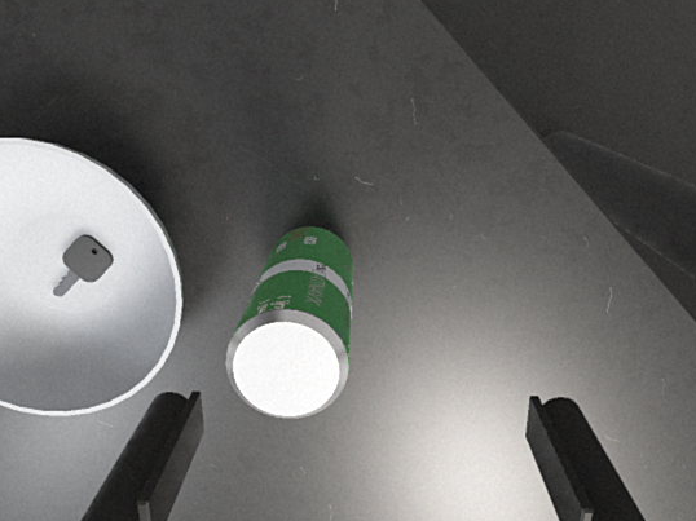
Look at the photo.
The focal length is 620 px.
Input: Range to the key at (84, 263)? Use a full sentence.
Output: The key at (84, 263) appears at a camera distance of 384 millimetres.
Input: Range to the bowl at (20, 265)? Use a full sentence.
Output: The bowl at (20, 265) appears at a camera distance of 390 millimetres.
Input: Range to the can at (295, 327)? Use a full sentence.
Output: The can at (295, 327) appears at a camera distance of 256 millimetres.
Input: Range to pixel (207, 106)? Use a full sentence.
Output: Pixel (207, 106) appears at a camera distance of 359 millimetres.
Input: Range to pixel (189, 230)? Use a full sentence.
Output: Pixel (189, 230) appears at a camera distance of 384 millimetres.
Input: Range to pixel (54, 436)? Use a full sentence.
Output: Pixel (54, 436) appears at a camera distance of 436 millimetres.
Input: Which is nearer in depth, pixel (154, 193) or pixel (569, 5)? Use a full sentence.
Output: Of pixel (154, 193) and pixel (569, 5), the shallower in depth is pixel (154, 193).
